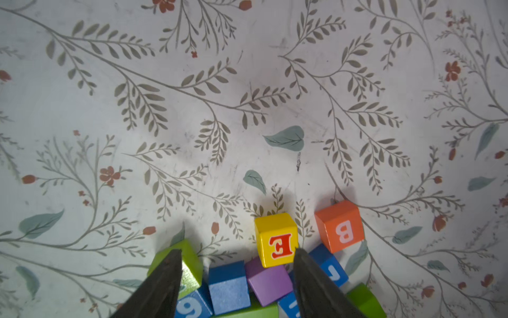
The pink block lies at roughly 5.6 inches from the camera.
The pink block measures 1.2 inches across.
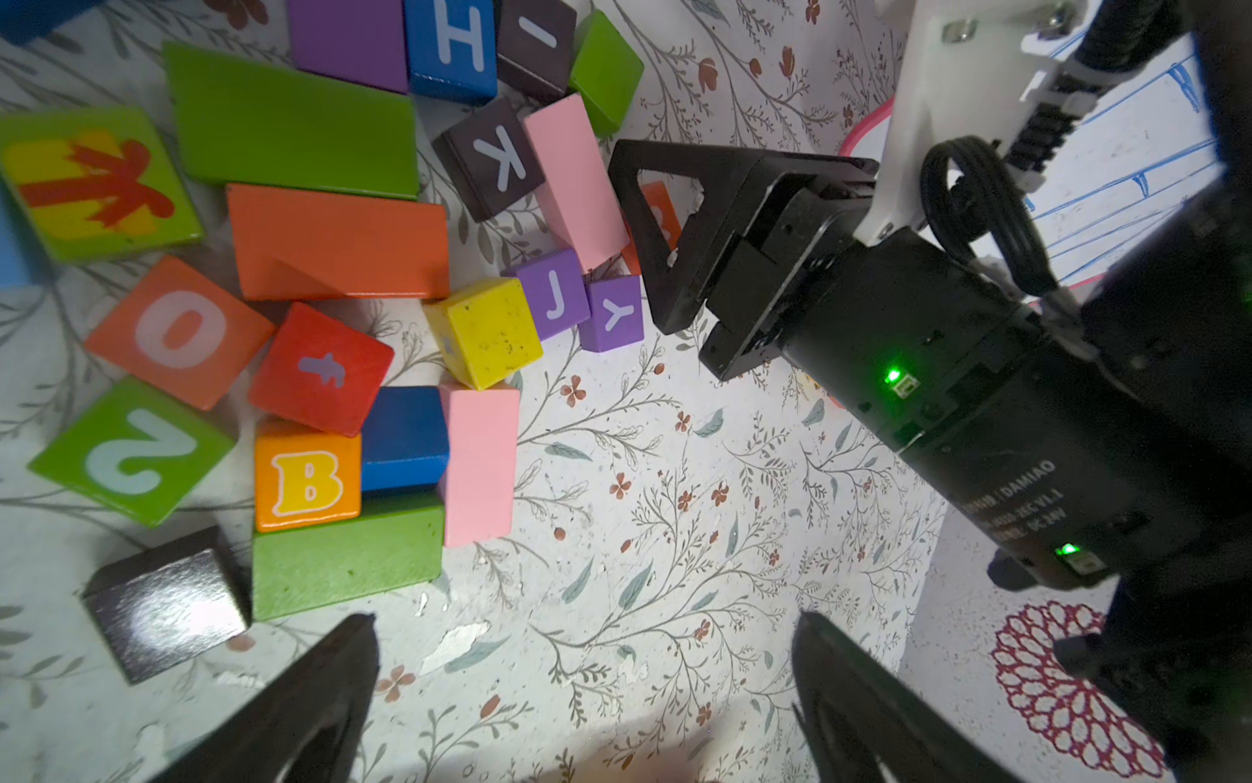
The long pink block at (576, 197) lies at roughly 7.1 inches from the camera.
The green bar at (375, 552) measures 1.1 inches across.
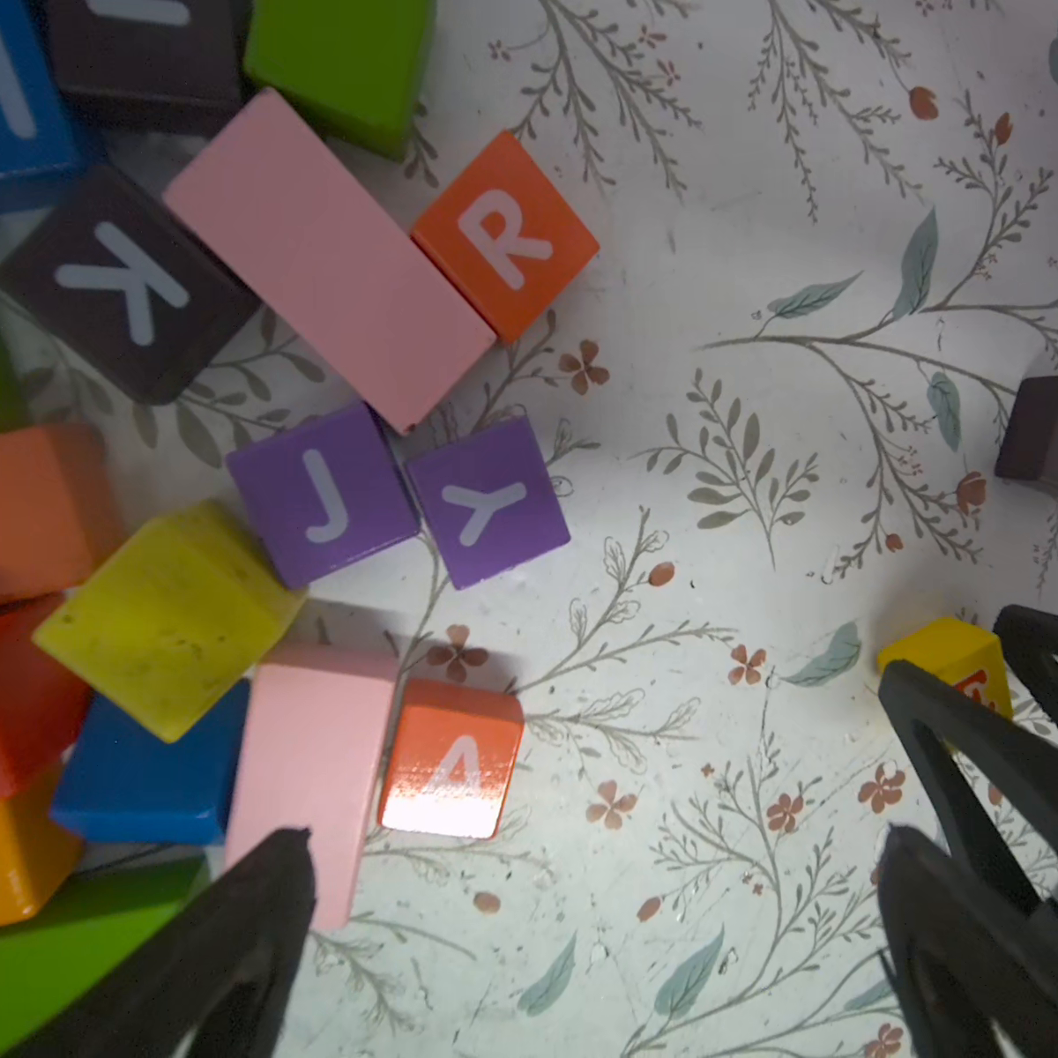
The yellow block at (183, 611) lies at roughly 4.3 inches from the camera.
